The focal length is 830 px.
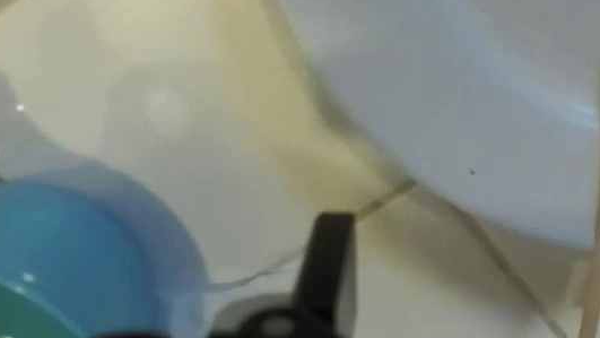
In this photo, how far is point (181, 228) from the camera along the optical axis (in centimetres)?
27.4

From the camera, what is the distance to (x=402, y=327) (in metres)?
0.279

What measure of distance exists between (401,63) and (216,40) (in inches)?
2.26

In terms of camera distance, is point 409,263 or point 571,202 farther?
point 409,263

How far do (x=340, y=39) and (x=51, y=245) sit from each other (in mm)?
97

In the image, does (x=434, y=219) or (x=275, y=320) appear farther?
(x=434, y=219)

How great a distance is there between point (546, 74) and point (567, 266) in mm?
73

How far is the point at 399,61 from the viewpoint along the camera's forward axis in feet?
0.706

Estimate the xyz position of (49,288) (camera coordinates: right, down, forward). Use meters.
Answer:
(-0.061, 0.030, 0.217)

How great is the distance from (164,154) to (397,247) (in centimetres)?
7.8

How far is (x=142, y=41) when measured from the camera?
24.6 cm

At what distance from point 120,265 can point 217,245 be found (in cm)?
3.2

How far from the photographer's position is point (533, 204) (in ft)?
0.735

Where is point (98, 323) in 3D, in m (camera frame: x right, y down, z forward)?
(-0.051, 0.040, 0.227)

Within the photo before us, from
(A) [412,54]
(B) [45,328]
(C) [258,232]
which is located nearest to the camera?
(A) [412,54]

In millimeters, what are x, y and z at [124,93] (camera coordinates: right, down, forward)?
(-51, -22, 255)

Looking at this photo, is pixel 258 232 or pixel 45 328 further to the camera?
pixel 45 328

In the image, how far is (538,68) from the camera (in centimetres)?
21.8

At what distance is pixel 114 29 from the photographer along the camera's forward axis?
0.807 ft

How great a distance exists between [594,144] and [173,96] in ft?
0.404

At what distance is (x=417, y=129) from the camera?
0.724 ft

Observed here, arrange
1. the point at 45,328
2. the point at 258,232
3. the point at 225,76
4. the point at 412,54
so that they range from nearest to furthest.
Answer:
the point at 412,54
the point at 225,76
the point at 258,232
the point at 45,328

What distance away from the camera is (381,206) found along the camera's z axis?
10.19 inches
